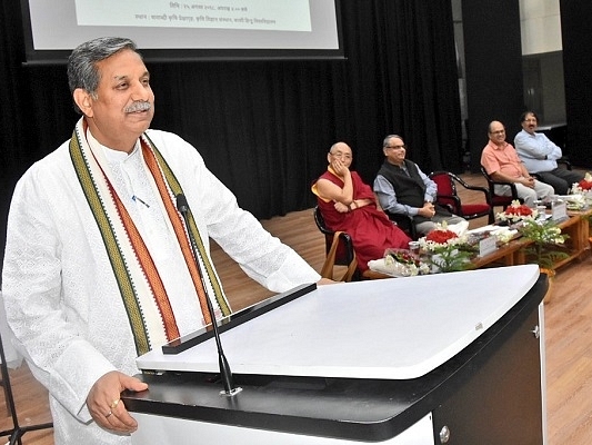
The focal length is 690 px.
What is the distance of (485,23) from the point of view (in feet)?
34.5

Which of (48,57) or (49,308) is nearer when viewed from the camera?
(49,308)

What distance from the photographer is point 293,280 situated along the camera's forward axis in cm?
140

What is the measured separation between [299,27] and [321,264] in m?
2.45

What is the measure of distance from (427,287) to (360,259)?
3442 millimetres

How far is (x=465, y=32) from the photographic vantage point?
1073cm

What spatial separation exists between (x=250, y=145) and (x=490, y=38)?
4.64 metres

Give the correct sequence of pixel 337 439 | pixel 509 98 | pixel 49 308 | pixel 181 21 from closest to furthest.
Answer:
pixel 337 439, pixel 49 308, pixel 181 21, pixel 509 98

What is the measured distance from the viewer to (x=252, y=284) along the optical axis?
17.4ft

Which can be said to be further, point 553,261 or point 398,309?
point 553,261

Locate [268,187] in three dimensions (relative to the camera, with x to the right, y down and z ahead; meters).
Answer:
(-0.34, -0.43, 8.43)

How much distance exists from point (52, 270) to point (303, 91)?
25.0 feet

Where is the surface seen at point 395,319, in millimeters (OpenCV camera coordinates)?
(135, 132, 932)

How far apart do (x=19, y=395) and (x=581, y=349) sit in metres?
2.82

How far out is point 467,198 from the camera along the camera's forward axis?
8708 millimetres

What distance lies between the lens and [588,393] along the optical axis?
2.87 meters

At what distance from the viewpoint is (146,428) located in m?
0.94

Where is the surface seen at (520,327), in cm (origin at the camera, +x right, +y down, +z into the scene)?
(33, 15, 101)

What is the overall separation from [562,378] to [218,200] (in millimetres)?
2221

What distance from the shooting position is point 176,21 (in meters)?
5.64

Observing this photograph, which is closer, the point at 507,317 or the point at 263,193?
the point at 507,317

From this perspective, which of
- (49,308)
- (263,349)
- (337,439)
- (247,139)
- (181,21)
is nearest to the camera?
(337,439)

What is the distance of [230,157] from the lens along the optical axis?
26.2 ft
